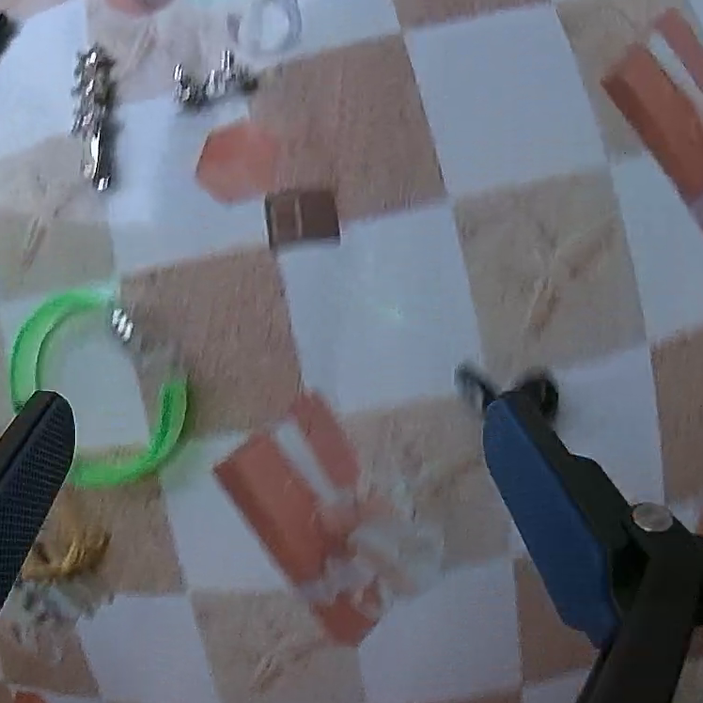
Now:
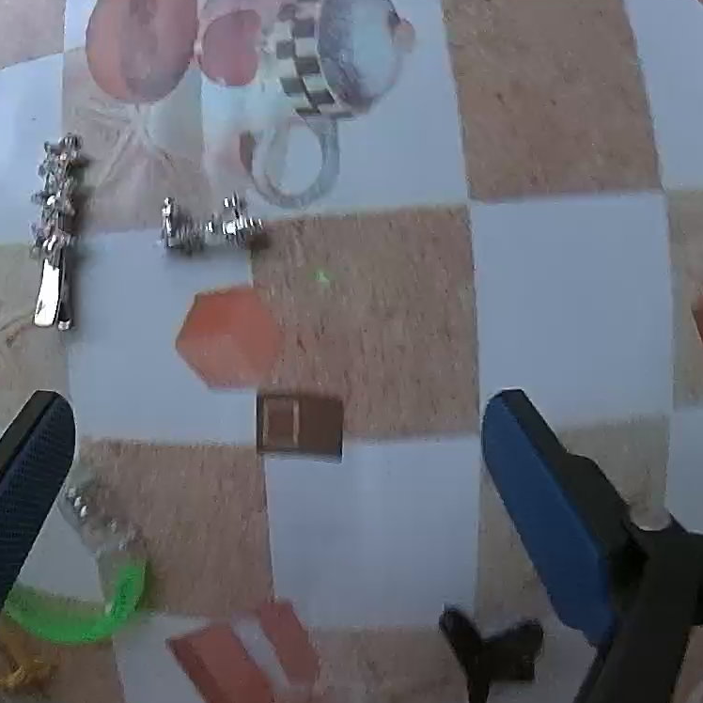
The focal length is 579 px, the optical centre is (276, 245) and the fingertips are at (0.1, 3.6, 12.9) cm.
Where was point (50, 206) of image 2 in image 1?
[86, 94]
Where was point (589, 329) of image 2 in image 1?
[517, 105]
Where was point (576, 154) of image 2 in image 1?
out of view
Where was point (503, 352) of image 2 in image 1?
[451, 131]
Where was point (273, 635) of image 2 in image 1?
[310, 435]
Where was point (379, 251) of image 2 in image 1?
[340, 74]
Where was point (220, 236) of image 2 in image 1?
[220, 86]
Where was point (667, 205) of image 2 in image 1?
[558, 11]
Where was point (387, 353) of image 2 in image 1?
[360, 145]
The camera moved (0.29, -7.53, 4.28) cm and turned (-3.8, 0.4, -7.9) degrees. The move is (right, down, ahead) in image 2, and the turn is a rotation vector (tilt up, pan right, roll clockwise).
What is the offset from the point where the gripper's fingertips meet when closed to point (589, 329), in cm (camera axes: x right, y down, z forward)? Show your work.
Match in image 1: (517, 105)
Lens distortion: too large to triangulate
Estimated depth ≈ 14.8 cm
Right of the camera ≈ 9.0 cm
Down from the camera ≈ 2.4 cm
Offset = (right, down, depth) - fingertips = (9.0, 2.4, 14.8) - (0.1, 3.6, 12.9) = (8.9, -1.2, 1.9) cm
Between the fingers? no
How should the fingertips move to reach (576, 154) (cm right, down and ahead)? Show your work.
Match in image 1: out of view, so can't triangulate
Estimated depth ≈ 15.1 cm
Right of the camera ≈ 8.7 cm
Down from the camera ≈ -2.6 cm
Offset = (right, down, depth) - fingertips = (8.7, -2.6, 15.1) - (0.1, 3.6, 12.9) = (8.6, -6.2, 2.2) cm
Between the fingers? no
